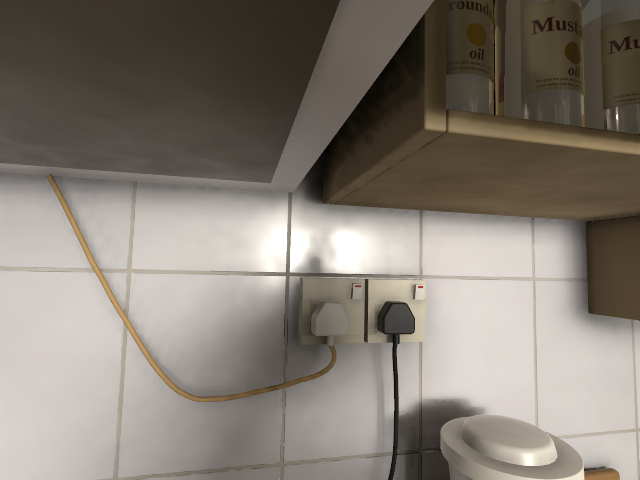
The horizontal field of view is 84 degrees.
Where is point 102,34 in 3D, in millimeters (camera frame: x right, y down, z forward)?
(-96, -90, 157)

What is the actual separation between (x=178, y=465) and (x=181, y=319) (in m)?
0.179

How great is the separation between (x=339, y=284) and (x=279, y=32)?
1.184 feet

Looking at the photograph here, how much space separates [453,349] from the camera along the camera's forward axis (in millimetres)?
536

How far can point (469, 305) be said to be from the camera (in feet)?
1.794

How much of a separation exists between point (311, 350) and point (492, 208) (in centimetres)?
32.4

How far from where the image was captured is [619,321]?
608 mm

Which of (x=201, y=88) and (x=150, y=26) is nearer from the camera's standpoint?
(x=150, y=26)

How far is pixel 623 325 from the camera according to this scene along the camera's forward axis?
609 mm

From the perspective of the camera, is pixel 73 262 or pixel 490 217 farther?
pixel 490 217

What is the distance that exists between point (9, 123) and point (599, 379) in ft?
2.722

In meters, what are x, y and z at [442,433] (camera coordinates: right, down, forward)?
(0.150, 0.236, 0.435)

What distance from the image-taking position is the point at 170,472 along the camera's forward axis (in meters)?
0.441

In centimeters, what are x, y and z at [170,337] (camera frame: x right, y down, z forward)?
(-19.0, 12.4, 45.1)

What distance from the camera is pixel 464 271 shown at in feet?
1.801

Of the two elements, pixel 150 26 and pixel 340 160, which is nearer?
pixel 150 26

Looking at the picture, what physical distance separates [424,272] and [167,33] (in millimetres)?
461

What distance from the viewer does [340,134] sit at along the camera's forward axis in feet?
1.391

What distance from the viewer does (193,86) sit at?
201 millimetres

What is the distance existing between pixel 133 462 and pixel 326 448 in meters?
0.242

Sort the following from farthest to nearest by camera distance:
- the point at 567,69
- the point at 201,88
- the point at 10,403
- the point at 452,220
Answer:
the point at 452,220 → the point at 10,403 → the point at 567,69 → the point at 201,88

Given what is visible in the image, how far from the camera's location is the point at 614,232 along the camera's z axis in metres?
0.555

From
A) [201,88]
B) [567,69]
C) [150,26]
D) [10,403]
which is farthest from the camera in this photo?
[10,403]
